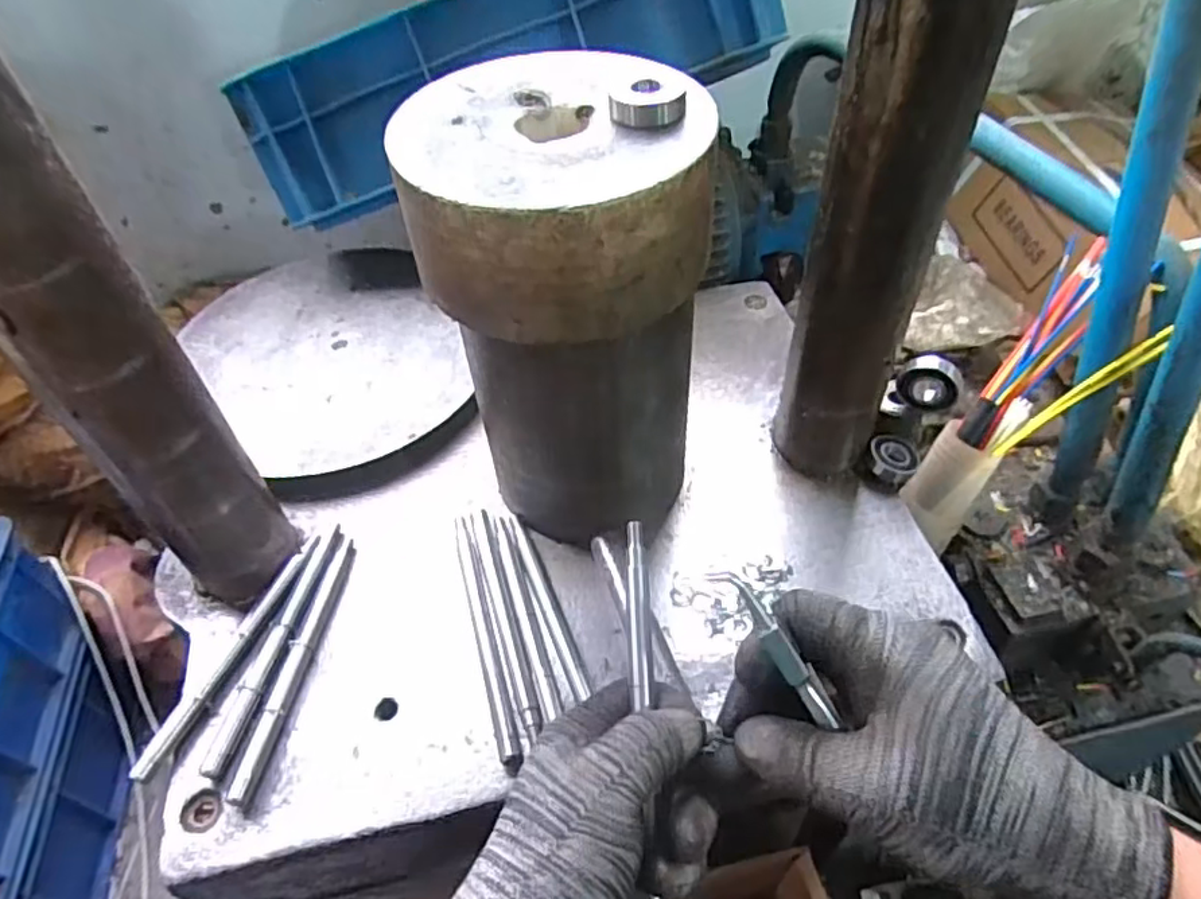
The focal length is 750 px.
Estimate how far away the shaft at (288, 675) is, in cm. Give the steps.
Opposite edges: (350, 538), (234, 807)
Real span ≈ 17.1 cm
Apparent span = sqrt((350 - 234)^2 + (807 - 538)^2) = 293 px
Depth = focal length * real span / apparent span = 750 * 17.1 / 293 = 43.8 cm
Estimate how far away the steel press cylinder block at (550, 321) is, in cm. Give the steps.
Opposite edges: (575, 49), (578, 546)
Real span ≈ 28.0 cm
Apparent span = sqrt((578 - 575)^2 + (546 - 49)^2) = 497 px
Depth = focal length * real span / apparent span = 750 * 28.0 / 497 = 42.3 cm
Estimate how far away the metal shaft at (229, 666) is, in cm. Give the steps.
Opposite edges: (317, 543), (133, 782)
Real span ≈ 17.8 cm
Apparent span = sqrt((317 - 133)^2 + (782 - 543)^2) = 302 px
Depth = focal length * real span / apparent span = 750 * 17.8 / 302 = 44.2 cm
